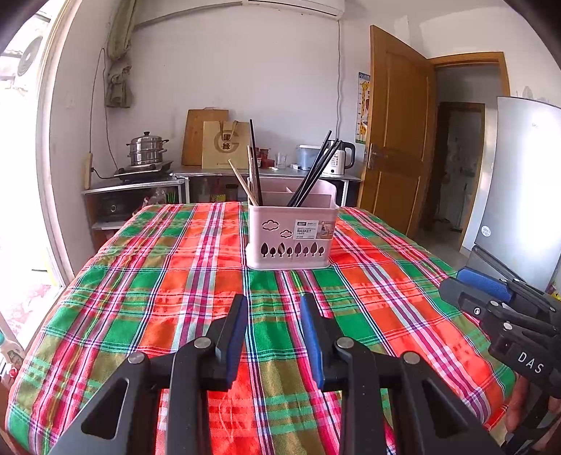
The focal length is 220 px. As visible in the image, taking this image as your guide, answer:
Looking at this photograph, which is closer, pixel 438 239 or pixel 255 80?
pixel 255 80

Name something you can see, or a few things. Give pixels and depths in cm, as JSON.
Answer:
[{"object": "plaid tablecloth", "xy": [170, 279], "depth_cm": 31.0}, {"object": "pink utensil basket", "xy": [291, 239], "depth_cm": 36.2}, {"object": "steamer pot", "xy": [148, 152], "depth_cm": 119.2}]

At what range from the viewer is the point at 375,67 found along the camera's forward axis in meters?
1.149

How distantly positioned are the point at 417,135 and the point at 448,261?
147.8 cm

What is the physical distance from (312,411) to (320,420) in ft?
0.043

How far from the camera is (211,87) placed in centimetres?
140.7

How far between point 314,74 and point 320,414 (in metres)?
1.996

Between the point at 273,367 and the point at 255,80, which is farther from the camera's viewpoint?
the point at 255,80

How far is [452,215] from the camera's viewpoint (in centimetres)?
306.7

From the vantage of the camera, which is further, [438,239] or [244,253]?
[438,239]

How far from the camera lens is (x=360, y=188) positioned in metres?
1.487

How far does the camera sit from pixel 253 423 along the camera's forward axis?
0.438ft

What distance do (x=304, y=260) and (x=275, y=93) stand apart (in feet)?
5.234

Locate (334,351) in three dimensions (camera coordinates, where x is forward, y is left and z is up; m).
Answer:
(0.071, -0.020, -0.045)

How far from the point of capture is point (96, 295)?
24.2 cm

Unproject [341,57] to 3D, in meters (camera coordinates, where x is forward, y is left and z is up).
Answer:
(1.465, -0.527, 1.486)

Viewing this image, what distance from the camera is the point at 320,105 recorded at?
1619 millimetres

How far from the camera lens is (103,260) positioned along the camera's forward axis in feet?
1.058
